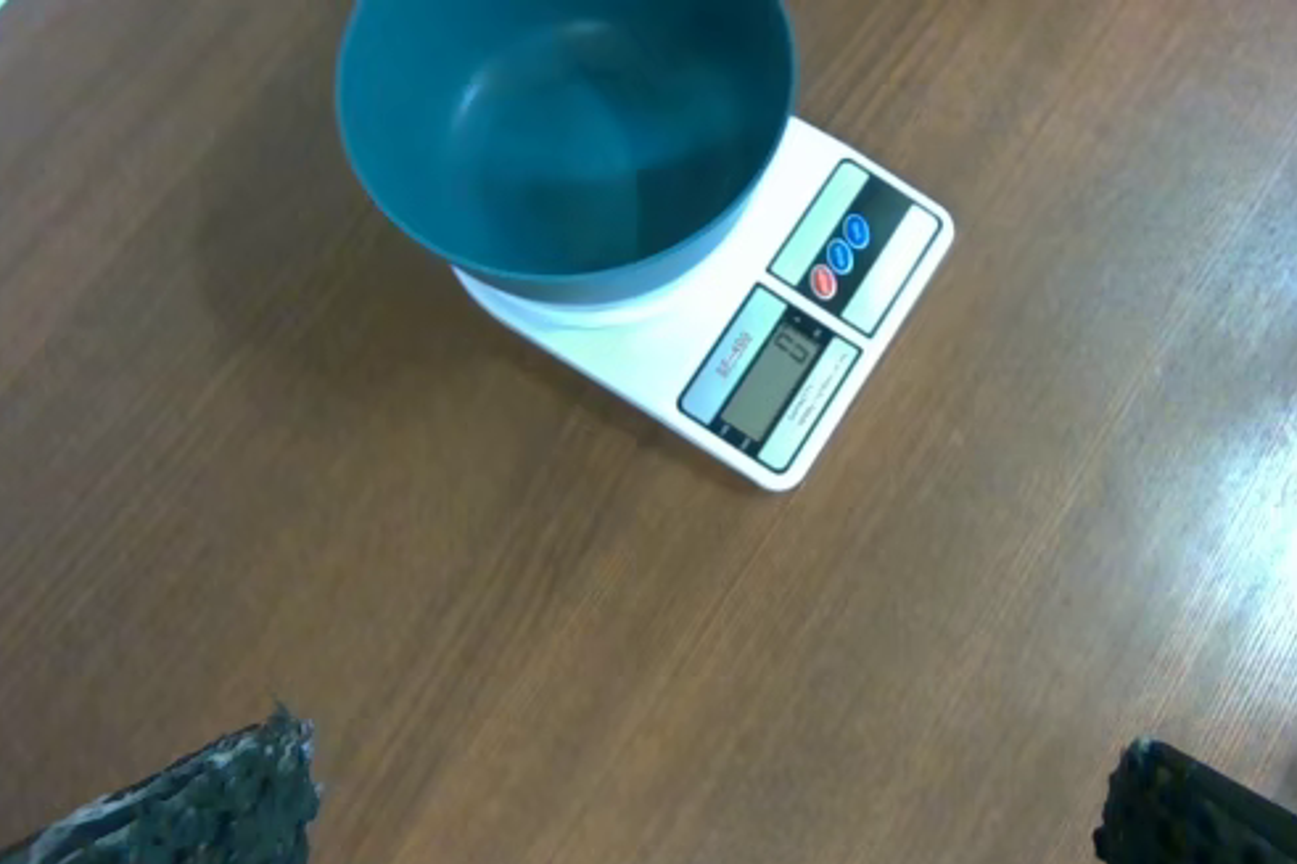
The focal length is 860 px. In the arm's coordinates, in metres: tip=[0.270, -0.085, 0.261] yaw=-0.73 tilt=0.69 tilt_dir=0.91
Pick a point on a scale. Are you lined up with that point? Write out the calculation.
Scale: pixel (817, 334)
Where the gripper would land, going straight down: (751, 707)
Error right in the picture ≈ 0.028 m
Error up in the picture ≈ 0.159 m
Picture right, in the arm's axes = (cos(yaw), sin(yaw)) = (cos(-0.73), sin(-0.73)) = (0.745, -0.667)
Picture up, in the arm's axes = (-sin(yaw), cos(yaw)) = (0.667, 0.745)
Move = error right * picture right + error up * picture up = 0.028 * (0.745, -0.667) + 0.159 * (0.667, 0.745) = (0.127, 0.100) m
Goal = tip + move = (0.270, -0.085) + (0.127, 0.100) = (0.397, 0.015) m
Distance to move = sqrt(0.127^2 + 0.100^2) = 0.162 m
Lined up (within 0.02 m)? 0.162 >= 0.02, so no
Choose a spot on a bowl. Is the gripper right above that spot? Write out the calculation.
Bowl: pixel (561, 133)
Where the gripper would land, going straight down: (751, 707)
Error right in the picture ≈ -0.084 m
Error up in the picture ≈ 0.243 m
Picture right, in the arm's axes = (cos(yaw), sin(yaw)) = (cos(-0.73), sin(-0.73)) = (0.745, -0.667)
Picture up, in the arm's axes = (-sin(yaw), cos(yaw)) = (0.667, 0.745)
Move = error right * picture right + error up * picture up = -0.084 * (0.745, -0.667) + 0.243 * (0.667, 0.745) = (0.100, 0.237) m
Goal = tip + move = (0.270, -0.085) + (0.100, 0.237) = (0.370, 0.152) m
Distance to move = sqrt(0.100^2 + 0.237^2) = 0.257 m
Lined up (within 0.02 m)? 0.257 >= 0.02, so no
